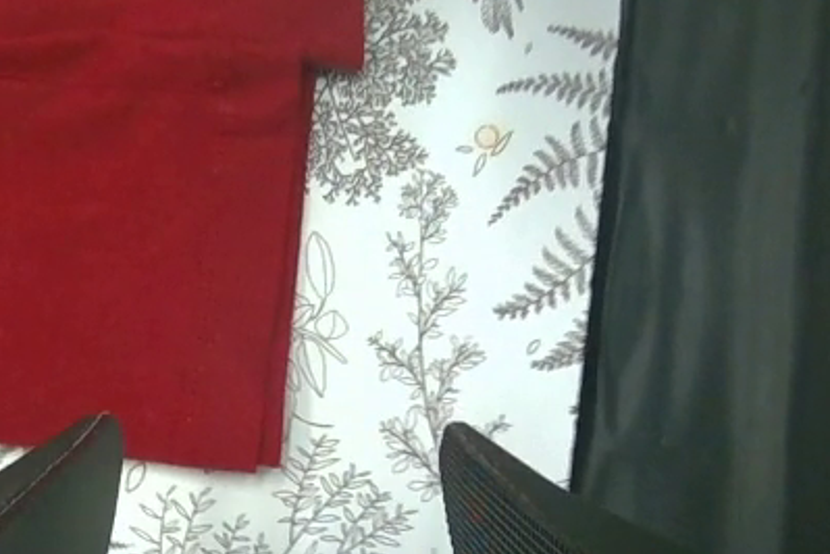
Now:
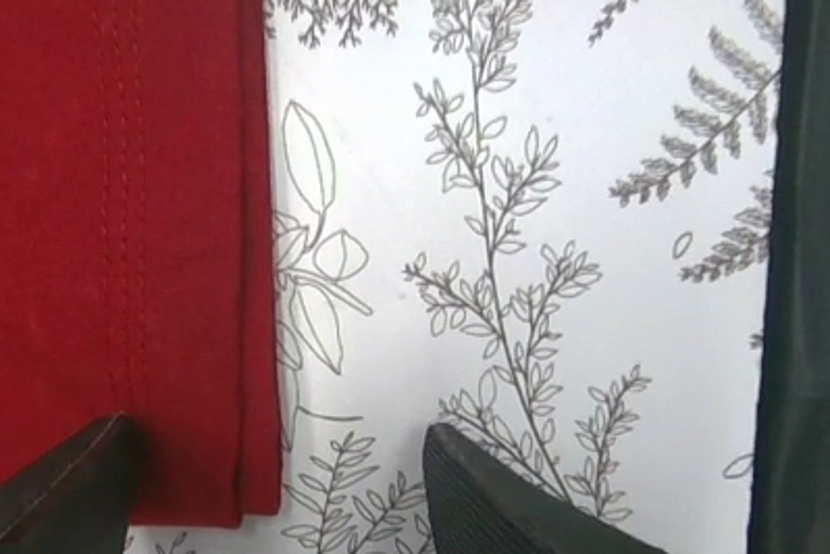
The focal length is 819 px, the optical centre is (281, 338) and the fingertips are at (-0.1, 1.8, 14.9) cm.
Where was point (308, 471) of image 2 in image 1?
[295, 456]
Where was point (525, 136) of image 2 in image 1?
[447, 271]
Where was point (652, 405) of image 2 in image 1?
[509, 441]
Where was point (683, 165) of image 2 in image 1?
[536, 301]
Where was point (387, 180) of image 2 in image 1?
[365, 284]
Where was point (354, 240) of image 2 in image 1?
[341, 317]
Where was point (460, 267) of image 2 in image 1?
[402, 342]
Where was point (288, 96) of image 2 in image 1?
[312, 228]
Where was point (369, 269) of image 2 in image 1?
[347, 336]
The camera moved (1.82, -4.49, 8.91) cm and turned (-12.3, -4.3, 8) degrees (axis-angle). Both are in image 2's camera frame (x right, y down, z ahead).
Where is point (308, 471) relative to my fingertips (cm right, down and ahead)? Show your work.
Match in image 1: (295, 456)
Lens distortion: small
With the camera's turn undone = (295, 456) rotated by (12.3, 4.3, -8) degrees = (360, 272)
Parallax in y = 272 - 471 = -199 px
Pixels from centre = 272 - 338 = -66 px
Depth = (focal length * move down - pixels from centre * move ahead) / parallax = (819 * (-4.49) - (-66) * 8.91) / (-199) = (-3677.31 - (-588.06)) / (-199) = -3089.25 / (-199) = 15.5 cm
Right of the camera = (x - centre x) * depth / focal length = (308 - 281) * 15.5 / 819 = 0.5 cm
Down from the camera = (y - centre y) * depth / focal length = (471 - 338) * 15.5 / 819 = 2.5 cm
From the fingertips = (right, down, depth) - fingertips = (0.5, 2.5, 15.5) - (-0.1, 1.8, 14.9) = (0.6, 0.7, 0.6) cm
Between the fingers? yes
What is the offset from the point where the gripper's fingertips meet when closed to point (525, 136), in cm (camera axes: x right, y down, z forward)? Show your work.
Match in image 1: (447, 271)
Lens distortion: small
With the camera's turn undone = (447, 271) rotated by (12.3, 4.3, -8) degrees = (497, 57)
Parallax in y = 57 - 136 = -79 px
Pixels from centre = 57 - 338 = -281 px
Depth = (focal length * move down - pixels from centre * move ahead) / parallax = (819 * (-4.49) - (-281) * 8.91) / (-79) = (-3677.31 - (-2503.71)) / (-79) = -1173.6 / (-79) = 14.9 cm
Right of the camera = (x - centre x) * depth / focal length = (525 - 281) * 14.9 / 819 = 4.4 cm
Down from the camera = (y - centre y) * depth / focal length = (136 - 338) * 14.9 / 819 = -3.7 cm
From the fingertips = (right, down, depth) - fingertips = (4.4, -3.7, 14.9) - (-0.1, 1.8, 14.9) = (4.5, -5.5, 0.0) cm
Between the fingers? no
